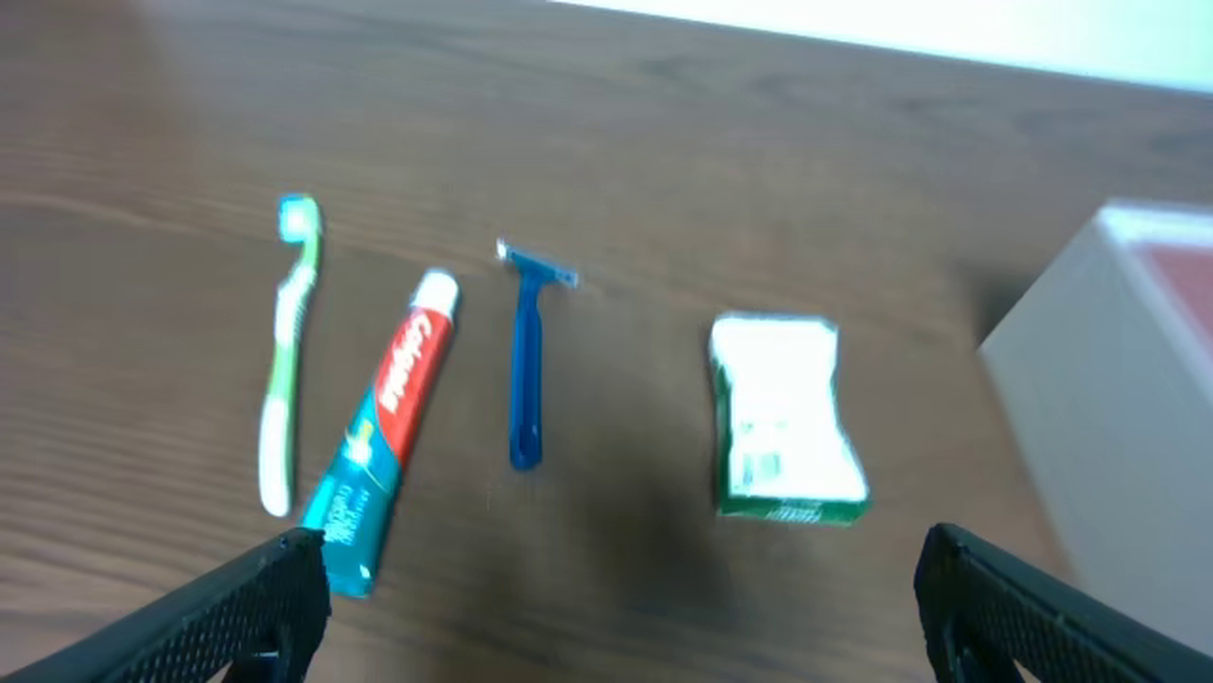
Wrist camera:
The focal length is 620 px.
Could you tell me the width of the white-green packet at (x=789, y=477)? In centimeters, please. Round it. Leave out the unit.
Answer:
5
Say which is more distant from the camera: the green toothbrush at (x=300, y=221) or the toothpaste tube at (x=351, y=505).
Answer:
green toothbrush
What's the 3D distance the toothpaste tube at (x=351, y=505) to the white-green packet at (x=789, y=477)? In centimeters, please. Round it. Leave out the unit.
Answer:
16
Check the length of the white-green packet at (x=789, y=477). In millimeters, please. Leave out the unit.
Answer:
90
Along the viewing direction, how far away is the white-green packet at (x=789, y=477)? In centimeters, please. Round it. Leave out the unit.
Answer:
23
